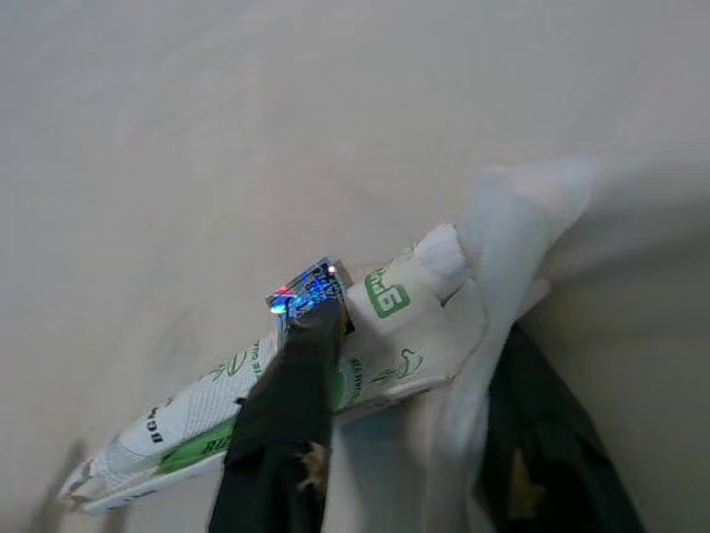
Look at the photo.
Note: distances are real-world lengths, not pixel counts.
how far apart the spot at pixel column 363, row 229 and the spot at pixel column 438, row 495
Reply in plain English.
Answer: The spot at pixel column 363, row 229 and the spot at pixel column 438, row 495 are 2.6 inches apart.
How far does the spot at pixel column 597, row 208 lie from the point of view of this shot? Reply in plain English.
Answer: By my estimate, the spot at pixel column 597, row 208 is 3.4 inches from the camera.
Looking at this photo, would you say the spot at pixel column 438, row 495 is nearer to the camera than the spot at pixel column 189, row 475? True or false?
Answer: True
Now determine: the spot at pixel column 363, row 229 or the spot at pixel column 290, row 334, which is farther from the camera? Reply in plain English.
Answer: Of the spot at pixel column 363, row 229 and the spot at pixel column 290, row 334, the camera is farther from the spot at pixel column 363, row 229.
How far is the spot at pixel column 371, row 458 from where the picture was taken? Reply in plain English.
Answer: The range from the camera to the spot at pixel column 371, row 458 is 3.9 inches.
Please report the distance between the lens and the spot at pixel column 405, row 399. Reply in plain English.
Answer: The distance from the camera to the spot at pixel column 405, row 399 comes out to 3.9 inches.
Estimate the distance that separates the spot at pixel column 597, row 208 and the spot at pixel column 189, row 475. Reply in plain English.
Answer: A string stretched from the spot at pixel column 597, row 208 to the spot at pixel column 189, row 475 would measure 4.6 inches.
